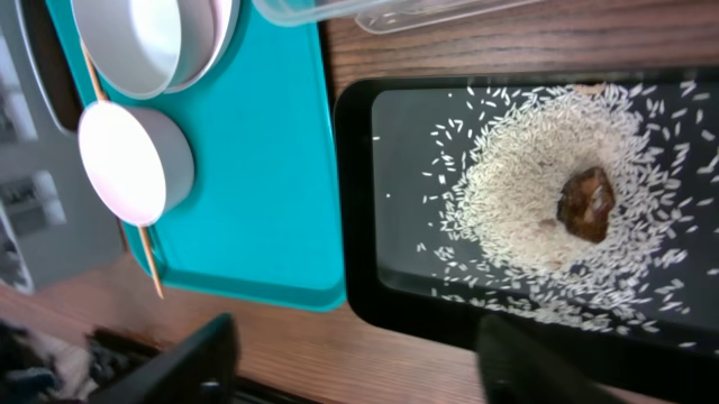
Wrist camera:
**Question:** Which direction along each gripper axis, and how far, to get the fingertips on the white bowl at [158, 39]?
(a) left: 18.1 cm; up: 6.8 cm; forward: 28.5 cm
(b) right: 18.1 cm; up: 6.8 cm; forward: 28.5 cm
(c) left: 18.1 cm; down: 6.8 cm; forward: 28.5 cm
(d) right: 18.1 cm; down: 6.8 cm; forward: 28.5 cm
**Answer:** a

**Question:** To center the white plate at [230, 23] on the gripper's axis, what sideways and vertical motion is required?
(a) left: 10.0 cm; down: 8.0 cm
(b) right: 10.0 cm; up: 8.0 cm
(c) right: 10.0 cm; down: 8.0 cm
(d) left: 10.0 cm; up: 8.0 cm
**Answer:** d

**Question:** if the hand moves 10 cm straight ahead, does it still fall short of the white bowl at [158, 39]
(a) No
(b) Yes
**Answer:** b

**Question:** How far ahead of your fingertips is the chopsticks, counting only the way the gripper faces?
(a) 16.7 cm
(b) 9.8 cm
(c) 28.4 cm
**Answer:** c

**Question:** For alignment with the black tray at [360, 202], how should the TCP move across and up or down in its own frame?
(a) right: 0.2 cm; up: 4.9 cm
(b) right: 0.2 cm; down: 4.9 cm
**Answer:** b

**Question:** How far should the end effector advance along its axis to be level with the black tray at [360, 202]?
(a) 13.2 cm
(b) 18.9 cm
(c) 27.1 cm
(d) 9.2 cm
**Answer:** b

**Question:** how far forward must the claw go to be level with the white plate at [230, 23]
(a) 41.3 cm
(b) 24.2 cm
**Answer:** b

